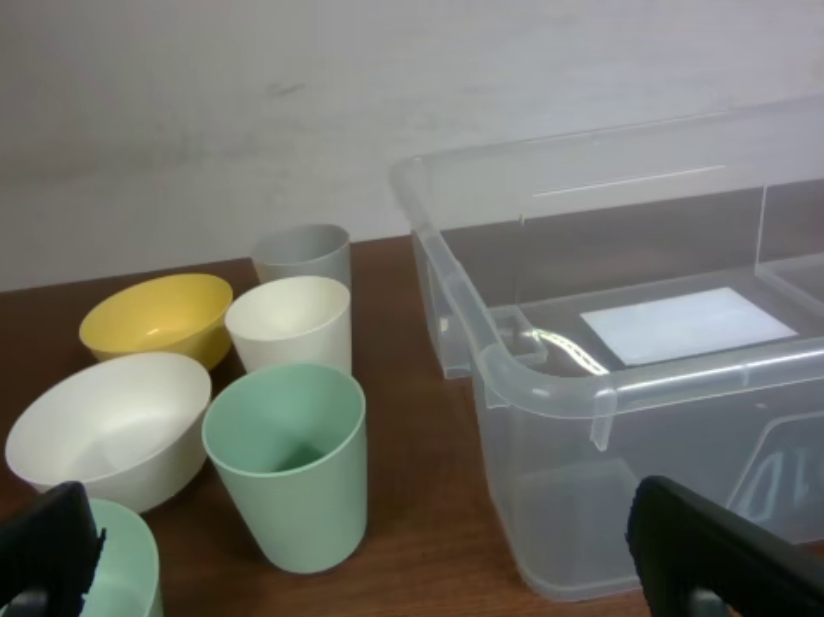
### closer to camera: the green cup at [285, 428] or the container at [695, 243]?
the green cup

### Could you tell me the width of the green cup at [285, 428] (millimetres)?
63 mm

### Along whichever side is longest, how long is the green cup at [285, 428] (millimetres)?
98 mm

